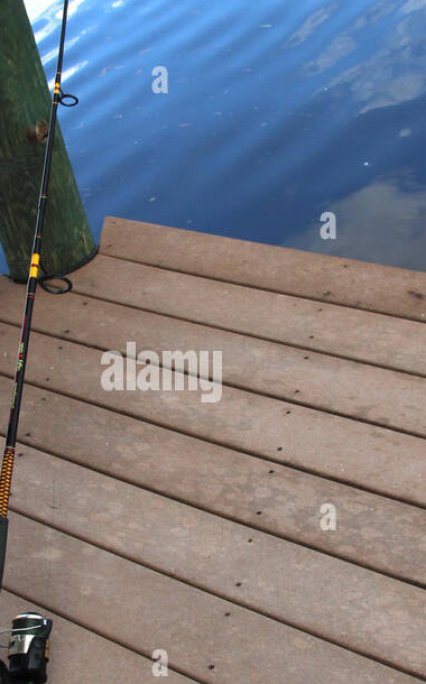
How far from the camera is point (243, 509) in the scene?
11.3 feet

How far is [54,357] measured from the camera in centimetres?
432

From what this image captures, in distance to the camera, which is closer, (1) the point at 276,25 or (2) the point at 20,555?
(2) the point at 20,555

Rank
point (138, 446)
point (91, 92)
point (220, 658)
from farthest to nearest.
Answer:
point (91, 92), point (138, 446), point (220, 658)

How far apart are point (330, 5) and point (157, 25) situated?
55.9 inches

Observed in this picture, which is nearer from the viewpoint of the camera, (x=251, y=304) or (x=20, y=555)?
(x=20, y=555)

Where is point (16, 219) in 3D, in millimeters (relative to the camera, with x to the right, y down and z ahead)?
(-796, -493, 4560)

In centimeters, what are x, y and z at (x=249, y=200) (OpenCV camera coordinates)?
(22, -85, 692)

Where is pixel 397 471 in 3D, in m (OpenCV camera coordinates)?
(0.56, 0.40, 3.45)

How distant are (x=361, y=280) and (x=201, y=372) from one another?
2.44ft

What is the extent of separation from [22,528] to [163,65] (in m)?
5.87

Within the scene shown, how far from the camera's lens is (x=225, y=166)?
24.0ft

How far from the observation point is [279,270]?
14.7ft

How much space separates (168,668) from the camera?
3.00 meters

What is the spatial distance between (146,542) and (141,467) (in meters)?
0.35

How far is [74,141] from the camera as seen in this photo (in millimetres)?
8011

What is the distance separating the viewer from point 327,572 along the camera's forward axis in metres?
3.18

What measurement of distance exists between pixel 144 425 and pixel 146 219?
3.23m

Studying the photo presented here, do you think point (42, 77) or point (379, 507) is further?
point (42, 77)

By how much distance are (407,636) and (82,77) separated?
6.82 m

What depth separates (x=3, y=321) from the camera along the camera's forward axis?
4605 millimetres

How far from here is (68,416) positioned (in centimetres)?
401

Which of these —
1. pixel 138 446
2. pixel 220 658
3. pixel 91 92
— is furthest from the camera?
pixel 91 92
